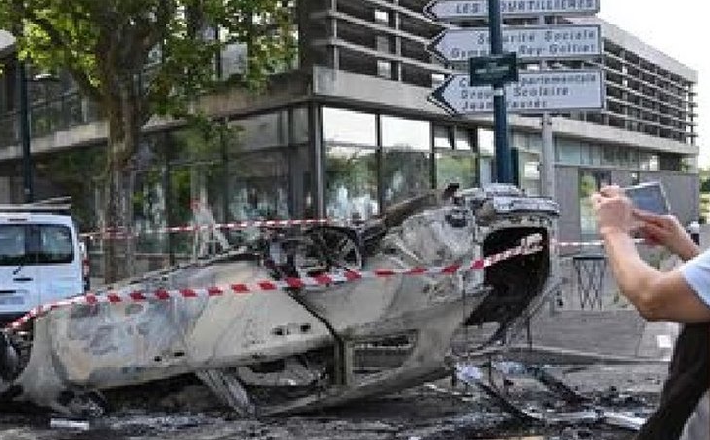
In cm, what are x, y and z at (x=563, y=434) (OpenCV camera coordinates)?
(135, 139, 713)

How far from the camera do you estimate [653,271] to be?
7.52ft

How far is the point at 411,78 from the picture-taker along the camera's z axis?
20.5 m

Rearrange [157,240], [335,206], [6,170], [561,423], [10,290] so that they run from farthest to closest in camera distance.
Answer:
1. [6,170]
2. [157,240]
3. [335,206]
4. [10,290]
5. [561,423]

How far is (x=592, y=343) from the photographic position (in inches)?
448

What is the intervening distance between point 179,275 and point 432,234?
190 centimetres

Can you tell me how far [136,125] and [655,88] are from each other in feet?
87.4

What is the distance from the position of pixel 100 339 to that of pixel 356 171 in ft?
37.3

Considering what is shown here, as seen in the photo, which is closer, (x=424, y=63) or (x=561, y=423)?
(x=561, y=423)

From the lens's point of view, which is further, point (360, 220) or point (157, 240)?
point (157, 240)

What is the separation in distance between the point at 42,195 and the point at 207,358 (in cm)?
2169

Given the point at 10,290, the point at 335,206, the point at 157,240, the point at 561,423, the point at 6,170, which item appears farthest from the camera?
the point at 6,170

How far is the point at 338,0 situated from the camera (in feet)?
58.6

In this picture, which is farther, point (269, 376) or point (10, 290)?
point (10, 290)

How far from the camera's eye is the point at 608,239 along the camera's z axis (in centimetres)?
244

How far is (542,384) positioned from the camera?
8.27 m

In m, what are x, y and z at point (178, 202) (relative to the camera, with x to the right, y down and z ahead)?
(-3.41, -0.34, 21.36)

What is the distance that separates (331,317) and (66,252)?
8.09 metres

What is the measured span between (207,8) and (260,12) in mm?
930

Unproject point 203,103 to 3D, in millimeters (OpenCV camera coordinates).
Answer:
(-2698, -2071, 19607)

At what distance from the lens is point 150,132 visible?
21.9 m

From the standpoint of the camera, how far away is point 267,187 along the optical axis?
1881cm

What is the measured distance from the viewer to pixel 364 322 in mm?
7575
